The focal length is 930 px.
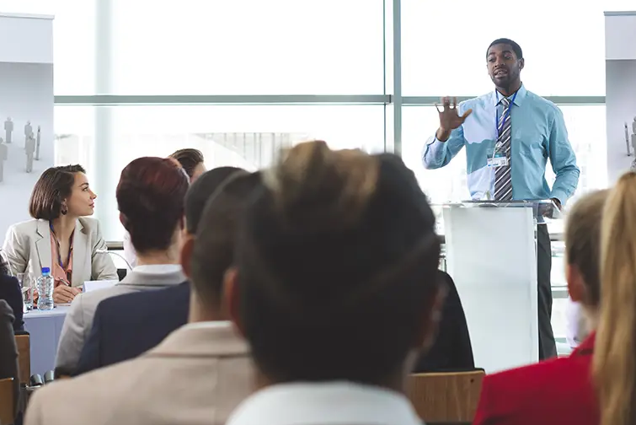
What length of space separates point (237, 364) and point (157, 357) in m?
0.12

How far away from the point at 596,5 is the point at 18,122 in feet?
16.8

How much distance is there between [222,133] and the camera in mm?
8420

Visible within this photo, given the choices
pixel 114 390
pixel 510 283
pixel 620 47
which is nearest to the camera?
pixel 114 390

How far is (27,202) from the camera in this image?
7128mm

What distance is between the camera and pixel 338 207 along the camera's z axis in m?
0.64

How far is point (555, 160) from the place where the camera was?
232 inches

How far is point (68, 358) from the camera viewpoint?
2.68m

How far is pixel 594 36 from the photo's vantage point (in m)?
8.42

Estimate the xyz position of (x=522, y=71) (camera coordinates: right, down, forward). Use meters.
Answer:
(1.86, -1.28, 8.45)

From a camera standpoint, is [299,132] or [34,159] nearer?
[34,159]

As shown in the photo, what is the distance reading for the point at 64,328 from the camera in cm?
272

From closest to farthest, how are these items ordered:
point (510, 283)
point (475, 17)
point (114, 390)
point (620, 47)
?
1. point (114, 390)
2. point (510, 283)
3. point (620, 47)
4. point (475, 17)

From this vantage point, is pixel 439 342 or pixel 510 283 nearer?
pixel 439 342

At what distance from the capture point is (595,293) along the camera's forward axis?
5.15 ft

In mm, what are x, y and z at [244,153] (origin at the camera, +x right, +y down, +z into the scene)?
(-669, -542, 8487)

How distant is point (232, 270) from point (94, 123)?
7.74 m

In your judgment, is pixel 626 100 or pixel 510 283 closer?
pixel 510 283

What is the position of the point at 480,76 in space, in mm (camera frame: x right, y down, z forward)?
(1469, -1229, 8412)

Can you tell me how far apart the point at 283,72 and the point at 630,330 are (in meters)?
7.12

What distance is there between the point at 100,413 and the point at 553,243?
7175 mm

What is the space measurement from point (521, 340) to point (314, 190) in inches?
164

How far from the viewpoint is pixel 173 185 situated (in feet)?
8.58
